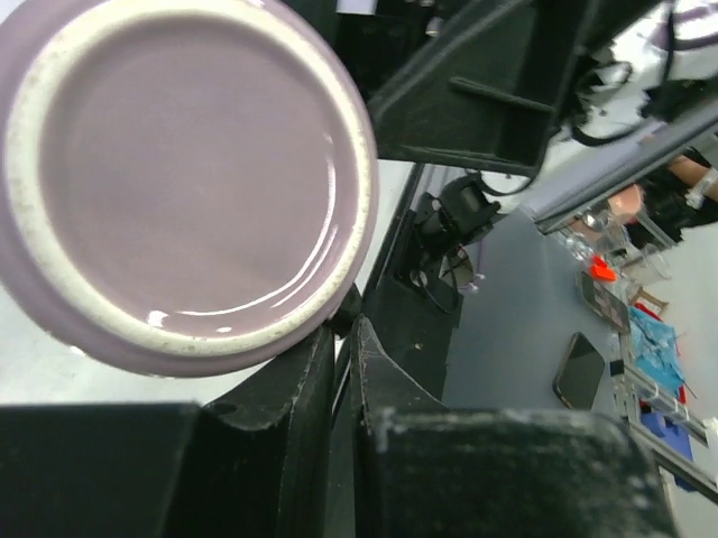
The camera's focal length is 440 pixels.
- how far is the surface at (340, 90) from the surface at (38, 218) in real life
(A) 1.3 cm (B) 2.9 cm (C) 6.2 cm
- C
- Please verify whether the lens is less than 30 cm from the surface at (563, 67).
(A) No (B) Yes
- B
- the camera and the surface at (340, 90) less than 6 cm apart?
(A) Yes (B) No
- B
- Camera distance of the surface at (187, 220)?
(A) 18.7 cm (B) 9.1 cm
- B
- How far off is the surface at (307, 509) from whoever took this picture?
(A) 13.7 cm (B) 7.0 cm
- B
